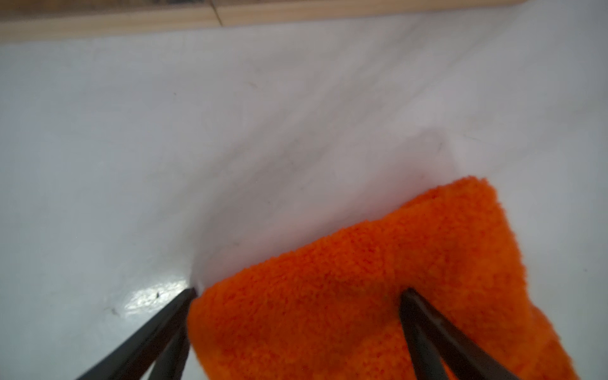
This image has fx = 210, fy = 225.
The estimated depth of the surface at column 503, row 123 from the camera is 9.6 cm.
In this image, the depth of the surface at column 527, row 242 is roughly 11.4 cm.
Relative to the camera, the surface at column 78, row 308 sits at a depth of 8.8 cm.
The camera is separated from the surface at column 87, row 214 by 8.1 cm.
